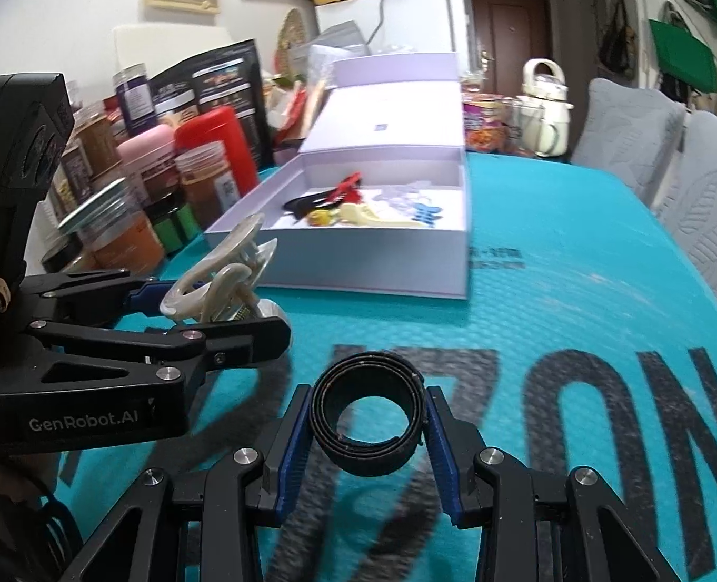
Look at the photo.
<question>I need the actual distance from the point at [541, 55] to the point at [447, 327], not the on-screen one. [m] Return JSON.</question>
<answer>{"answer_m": 4.07}</answer>
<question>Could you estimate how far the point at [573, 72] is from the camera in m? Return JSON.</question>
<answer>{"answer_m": 2.16}</answer>
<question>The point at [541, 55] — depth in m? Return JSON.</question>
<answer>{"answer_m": 2.50}</answer>
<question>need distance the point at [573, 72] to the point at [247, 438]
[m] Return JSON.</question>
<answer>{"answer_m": 3.76}</answer>
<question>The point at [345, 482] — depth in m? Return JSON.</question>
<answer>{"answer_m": 0.14}</answer>
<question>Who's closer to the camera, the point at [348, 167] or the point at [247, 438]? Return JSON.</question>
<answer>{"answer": "point at [247, 438]"}</answer>
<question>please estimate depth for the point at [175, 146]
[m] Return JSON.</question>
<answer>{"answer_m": 0.40}</answer>
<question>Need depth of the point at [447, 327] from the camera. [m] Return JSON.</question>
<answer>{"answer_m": 0.22}</answer>
